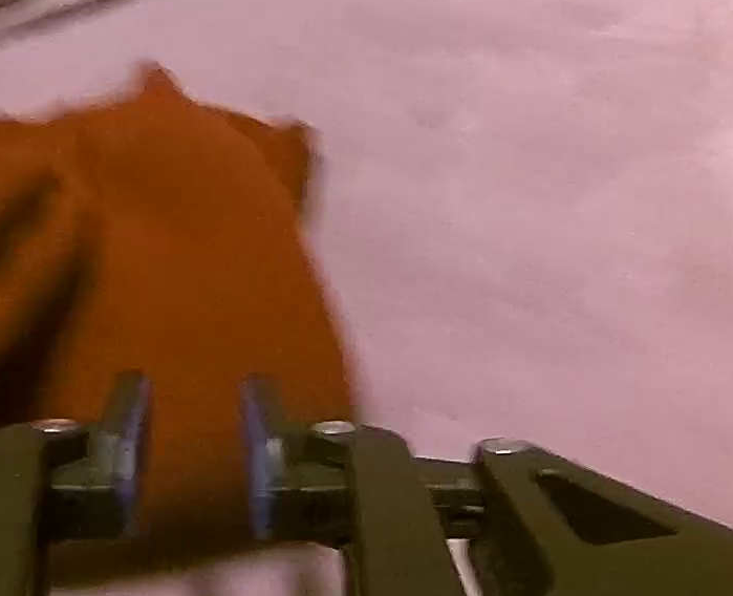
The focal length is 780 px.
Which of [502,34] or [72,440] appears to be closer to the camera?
[72,440]

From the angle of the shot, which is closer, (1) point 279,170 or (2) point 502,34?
(1) point 279,170

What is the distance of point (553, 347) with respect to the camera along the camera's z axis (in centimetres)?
23.4

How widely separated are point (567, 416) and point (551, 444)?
0.036 ft

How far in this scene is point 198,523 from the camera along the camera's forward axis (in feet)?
0.552

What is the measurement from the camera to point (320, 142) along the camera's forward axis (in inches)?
13.00

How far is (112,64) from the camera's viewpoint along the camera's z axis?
42.3cm

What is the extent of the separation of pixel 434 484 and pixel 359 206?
0.211 metres

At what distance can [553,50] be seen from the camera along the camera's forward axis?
1.180 feet

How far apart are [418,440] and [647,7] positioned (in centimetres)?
28.6

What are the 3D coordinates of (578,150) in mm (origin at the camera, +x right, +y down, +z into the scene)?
(86, -56, 302)

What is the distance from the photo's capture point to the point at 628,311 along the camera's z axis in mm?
240

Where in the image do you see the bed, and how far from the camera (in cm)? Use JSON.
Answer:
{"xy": [652, 213], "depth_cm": 27.1}

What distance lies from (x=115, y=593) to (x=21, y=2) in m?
0.469

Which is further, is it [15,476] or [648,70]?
[648,70]

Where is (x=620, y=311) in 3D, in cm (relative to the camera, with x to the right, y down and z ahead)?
(8.1, 0.6, 24.0)

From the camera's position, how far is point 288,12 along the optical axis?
16.84 inches

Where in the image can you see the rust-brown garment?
(14, 295)

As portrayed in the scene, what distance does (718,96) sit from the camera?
0.318 metres
